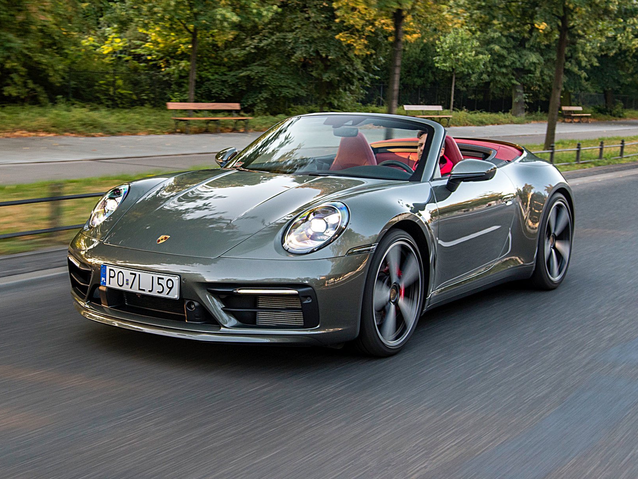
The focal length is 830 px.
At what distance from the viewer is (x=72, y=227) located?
7.66 metres

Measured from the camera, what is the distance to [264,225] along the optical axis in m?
4.28

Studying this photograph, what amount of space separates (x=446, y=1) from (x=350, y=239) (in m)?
14.2

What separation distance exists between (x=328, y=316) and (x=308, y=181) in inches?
41.3

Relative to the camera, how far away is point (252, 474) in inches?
119

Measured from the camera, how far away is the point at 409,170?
5151mm

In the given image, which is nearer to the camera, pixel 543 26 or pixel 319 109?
pixel 543 26

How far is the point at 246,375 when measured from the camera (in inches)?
163

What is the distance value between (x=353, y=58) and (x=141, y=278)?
28.5 metres

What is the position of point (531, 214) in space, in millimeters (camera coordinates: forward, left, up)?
(6045, -1529, 177)

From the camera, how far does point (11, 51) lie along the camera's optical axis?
19.5 metres

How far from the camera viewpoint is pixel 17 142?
18178 millimetres

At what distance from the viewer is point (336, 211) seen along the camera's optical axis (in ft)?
14.3

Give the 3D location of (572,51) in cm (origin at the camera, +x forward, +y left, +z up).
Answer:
(4732, -1426, 1057)

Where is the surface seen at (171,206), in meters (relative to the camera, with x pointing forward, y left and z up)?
(4.63, 0.83, 0.19)

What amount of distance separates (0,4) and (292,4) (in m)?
13.9

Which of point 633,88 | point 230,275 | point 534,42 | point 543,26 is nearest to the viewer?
point 230,275

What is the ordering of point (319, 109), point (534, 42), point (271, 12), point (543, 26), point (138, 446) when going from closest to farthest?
point (138, 446), point (543, 26), point (271, 12), point (319, 109), point (534, 42)

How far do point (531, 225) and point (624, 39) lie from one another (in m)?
22.4

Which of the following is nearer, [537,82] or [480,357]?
[480,357]

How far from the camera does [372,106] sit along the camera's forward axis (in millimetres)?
37566

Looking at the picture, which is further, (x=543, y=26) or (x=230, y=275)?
(x=543, y=26)

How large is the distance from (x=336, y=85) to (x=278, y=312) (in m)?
29.2
